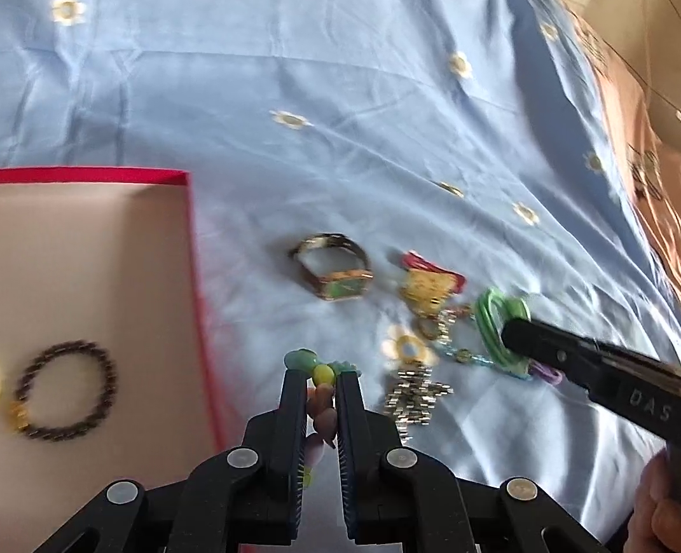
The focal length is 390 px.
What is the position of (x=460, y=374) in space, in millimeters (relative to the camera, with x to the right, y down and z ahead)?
(90, 72, 278)

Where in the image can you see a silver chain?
(411, 396)

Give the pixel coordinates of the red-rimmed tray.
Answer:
(186,260)

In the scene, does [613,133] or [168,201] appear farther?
[613,133]

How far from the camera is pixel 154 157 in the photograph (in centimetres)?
32.8

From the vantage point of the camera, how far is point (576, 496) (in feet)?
0.708

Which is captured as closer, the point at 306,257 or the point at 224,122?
the point at 306,257

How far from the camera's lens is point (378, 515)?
6.8cm

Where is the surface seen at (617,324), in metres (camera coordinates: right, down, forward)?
(0.345, 0.057, 0.395)

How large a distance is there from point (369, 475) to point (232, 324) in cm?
18.7

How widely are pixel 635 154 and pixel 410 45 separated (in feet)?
2.821

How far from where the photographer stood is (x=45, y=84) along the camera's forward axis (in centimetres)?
32.3

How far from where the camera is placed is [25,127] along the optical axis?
0.309m

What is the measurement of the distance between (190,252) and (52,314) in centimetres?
10.4

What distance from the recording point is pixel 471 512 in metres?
0.066

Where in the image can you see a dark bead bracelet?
(65, 393)

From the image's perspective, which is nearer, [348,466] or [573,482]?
[348,466]

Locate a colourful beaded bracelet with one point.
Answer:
(316,367)

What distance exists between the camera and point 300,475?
0.258ft

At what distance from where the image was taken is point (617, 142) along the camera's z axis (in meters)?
0.761

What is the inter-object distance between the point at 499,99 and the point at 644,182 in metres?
0.638
